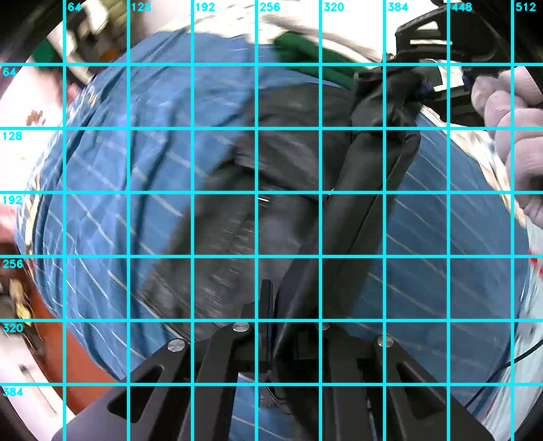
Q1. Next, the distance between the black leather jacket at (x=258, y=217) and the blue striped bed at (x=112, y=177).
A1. 0.27m.

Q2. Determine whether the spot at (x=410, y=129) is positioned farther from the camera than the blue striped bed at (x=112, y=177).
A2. No.

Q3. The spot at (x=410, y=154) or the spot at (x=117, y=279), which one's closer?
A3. The spot at (x=410, y=154).

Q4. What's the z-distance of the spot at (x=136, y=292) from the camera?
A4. 0.22m.

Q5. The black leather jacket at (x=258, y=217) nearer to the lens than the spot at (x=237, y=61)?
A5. Yes.

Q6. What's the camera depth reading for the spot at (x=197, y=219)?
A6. 0.25m.

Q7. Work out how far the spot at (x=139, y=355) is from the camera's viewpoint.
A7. 0.19m.

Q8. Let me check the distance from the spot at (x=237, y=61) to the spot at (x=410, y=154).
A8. 0.44m.

